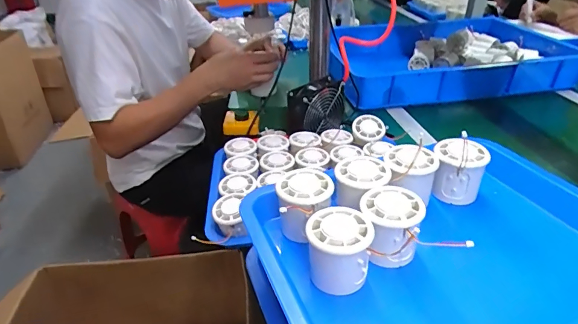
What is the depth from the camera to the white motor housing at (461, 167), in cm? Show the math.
Edge pixels: (463, 130), (463, 205)
Physical span parallel to the image plane: about 8.5 cm
Span in the image = 205 - 130 = 75 px
Focal length: about 400 px
Depth = focal length * physical span / span in the image = 400 * 8.5 / 75 = 45.3 cm
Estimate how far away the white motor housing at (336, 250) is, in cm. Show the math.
Edge pixels: (338, 206), (338, 295)
Physical span parallel to the image plane: about 7.9 cm
Span in the image = 295 - 206 = 89 px
Depth = focal length * physical span / span in the image = 400 * 7.9 / 89 = 35.5 cm
